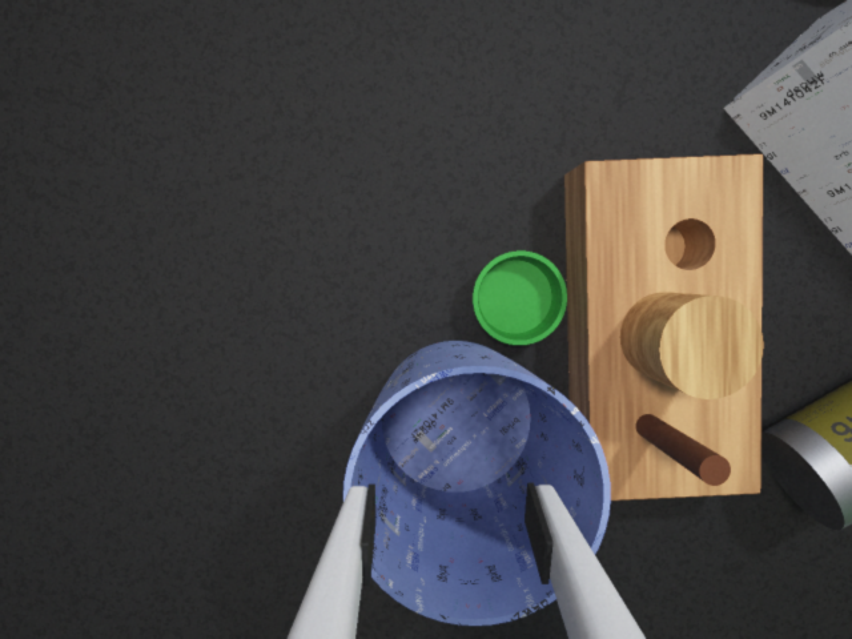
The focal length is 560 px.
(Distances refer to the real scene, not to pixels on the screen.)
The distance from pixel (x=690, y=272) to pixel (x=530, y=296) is 8 centimetres.
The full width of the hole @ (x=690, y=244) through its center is 3 centimetres.
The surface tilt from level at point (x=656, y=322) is 90 degrees.
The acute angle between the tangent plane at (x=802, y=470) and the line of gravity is 0 degrees.
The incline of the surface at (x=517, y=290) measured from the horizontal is 0 degrees.
